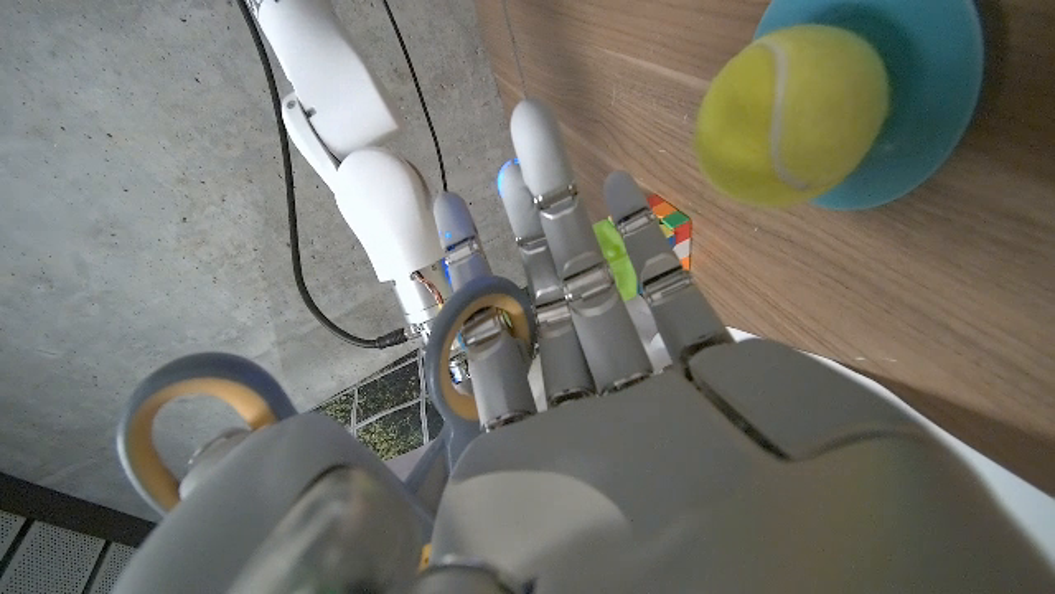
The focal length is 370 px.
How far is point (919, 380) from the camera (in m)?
0.189
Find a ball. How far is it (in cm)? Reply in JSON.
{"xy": [797, 99], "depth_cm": 13.4}
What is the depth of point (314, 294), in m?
0.965
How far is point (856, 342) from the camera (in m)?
0.214
